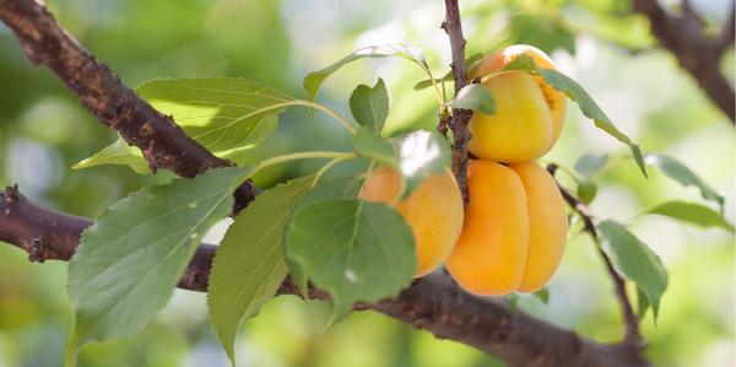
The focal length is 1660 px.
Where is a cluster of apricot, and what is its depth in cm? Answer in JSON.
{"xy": [496, 190], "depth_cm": 57.7}
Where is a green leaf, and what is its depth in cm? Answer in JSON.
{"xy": [210, 114], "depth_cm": 60.5}
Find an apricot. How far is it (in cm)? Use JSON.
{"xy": [509, 230], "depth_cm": 57.4}
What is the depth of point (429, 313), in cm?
71.5
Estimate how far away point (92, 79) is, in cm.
52.3
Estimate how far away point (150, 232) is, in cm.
53.5
